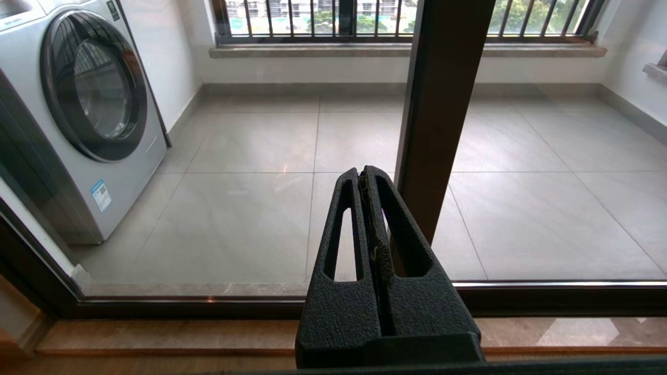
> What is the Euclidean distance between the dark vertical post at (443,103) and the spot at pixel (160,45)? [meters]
1.5 m.
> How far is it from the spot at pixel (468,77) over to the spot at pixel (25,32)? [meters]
1.0 m.
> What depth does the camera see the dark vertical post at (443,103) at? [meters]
0.5 m.
